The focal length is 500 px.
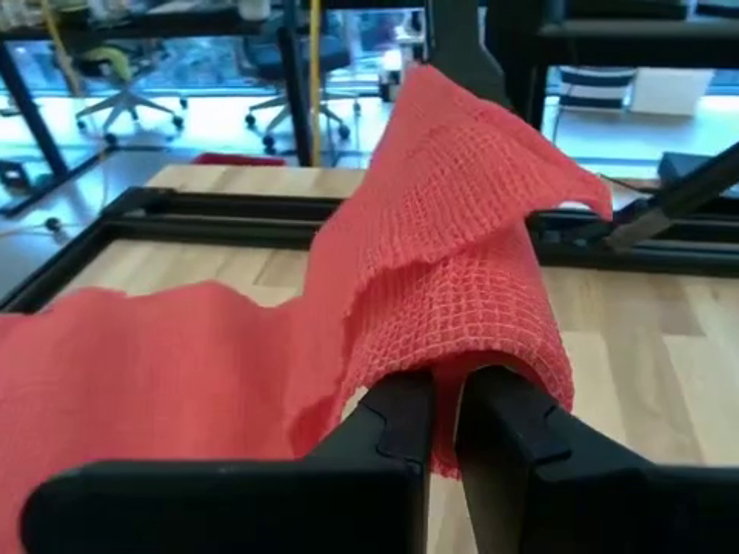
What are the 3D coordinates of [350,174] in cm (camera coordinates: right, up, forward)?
(-2.4, 12.8, 62.7)

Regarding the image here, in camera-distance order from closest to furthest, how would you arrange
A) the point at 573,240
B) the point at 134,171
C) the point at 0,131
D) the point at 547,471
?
the point at 547,471, the point at 573,240, the point at 134,171, the point at 0,131

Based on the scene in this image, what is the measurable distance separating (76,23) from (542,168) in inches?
82.55

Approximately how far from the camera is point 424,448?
63 millimetres

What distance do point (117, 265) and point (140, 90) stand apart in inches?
123.85

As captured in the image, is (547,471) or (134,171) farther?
(134,171)

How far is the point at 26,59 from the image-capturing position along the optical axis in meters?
2.952

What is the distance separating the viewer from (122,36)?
1683mm

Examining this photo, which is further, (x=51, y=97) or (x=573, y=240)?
(x=51, y=97)

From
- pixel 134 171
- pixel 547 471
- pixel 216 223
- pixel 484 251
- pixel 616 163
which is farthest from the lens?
pixel 134 171

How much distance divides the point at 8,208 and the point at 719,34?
2.720 meters

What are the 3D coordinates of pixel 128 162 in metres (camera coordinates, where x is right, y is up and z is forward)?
(-1.279, 0.610, 2.672)

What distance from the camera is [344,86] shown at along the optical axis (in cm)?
305.2

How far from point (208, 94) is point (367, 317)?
353.6 cm

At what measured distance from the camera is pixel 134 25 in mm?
1657

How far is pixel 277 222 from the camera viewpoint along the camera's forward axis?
52.7cm

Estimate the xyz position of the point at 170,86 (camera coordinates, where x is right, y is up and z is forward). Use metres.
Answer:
(-1.282, 1.225, 3.232)

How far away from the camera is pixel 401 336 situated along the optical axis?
9.3 cm

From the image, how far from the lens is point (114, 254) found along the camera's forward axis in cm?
52.7

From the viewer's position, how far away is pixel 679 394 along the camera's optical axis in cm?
33.3

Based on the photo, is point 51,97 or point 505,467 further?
point 51,97

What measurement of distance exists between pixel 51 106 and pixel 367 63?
198.0 centimetres

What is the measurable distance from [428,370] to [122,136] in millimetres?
3352
